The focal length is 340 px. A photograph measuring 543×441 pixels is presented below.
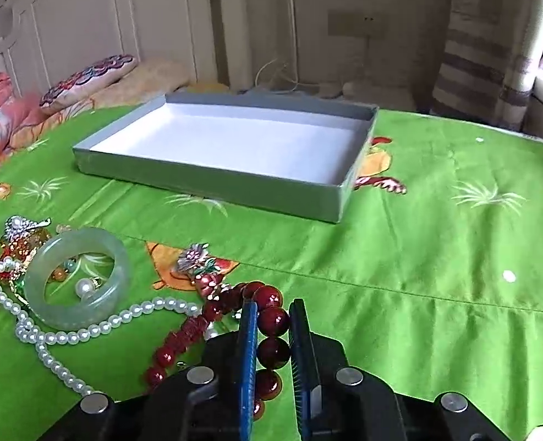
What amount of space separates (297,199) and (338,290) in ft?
0.243

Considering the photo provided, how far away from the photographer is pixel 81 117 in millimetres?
516

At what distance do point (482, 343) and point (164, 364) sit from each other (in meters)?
0.165

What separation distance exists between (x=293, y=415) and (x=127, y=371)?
8.7 centimetres

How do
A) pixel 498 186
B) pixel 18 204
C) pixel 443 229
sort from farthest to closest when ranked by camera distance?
pixel 18 204 → pixel 498 186 → pixel 443 229

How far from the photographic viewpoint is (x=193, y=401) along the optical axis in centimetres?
6.3

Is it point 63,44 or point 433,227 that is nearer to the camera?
point 433,227

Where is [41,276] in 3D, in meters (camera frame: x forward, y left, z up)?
(0.190, 0.156, -0.037)

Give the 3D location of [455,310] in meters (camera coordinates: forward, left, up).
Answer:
(0.166, -0.104, -0.050)

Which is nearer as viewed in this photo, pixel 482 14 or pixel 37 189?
pixel 37 189

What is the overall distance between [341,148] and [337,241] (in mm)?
133

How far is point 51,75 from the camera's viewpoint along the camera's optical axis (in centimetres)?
127.5

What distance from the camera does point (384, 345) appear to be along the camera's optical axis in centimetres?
15.6

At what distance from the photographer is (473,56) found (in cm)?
58.0

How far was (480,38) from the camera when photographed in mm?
551

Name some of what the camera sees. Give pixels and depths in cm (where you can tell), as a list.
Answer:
- white headboard [113, 13]: 102.6 cm
- open grey box [234, 150]: 33.2 cm
- dark red bead bracelet [273, 321]

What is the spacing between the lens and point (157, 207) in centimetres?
27.0

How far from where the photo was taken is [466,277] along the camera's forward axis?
0.183m
